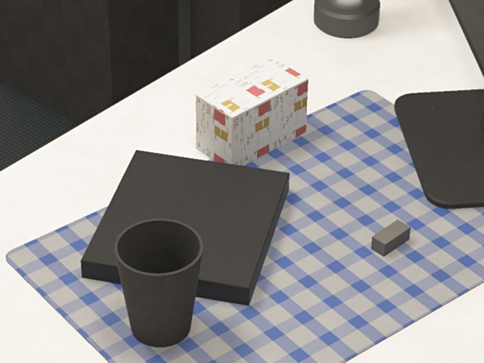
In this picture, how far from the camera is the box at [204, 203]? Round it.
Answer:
1.6 m
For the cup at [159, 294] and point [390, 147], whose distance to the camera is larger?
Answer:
Point [390, 147]
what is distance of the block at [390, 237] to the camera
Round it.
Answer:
1.5 m
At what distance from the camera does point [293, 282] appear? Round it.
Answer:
1.5 m
